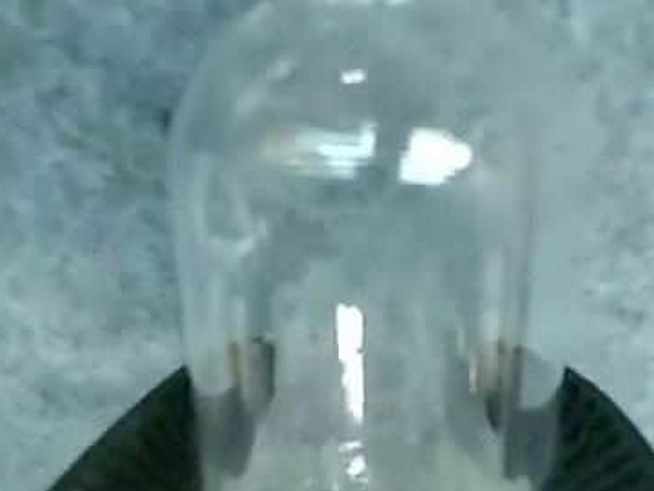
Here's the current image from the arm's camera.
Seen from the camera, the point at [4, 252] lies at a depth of 123mm.
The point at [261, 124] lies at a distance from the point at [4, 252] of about 47mm.
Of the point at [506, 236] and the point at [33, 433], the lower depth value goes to the point at [506, 236].
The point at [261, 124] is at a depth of 101mm.
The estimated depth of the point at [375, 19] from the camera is 95mm.
